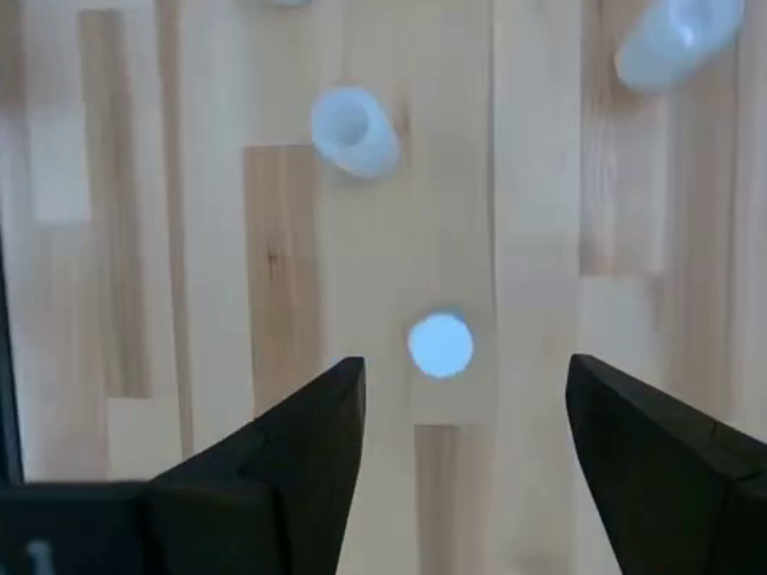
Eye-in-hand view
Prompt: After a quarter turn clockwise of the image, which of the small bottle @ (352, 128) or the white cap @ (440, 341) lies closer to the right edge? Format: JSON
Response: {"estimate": "the small bottle"}

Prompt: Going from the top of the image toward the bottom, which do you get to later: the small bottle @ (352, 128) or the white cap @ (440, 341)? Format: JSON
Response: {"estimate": "the white cap"}

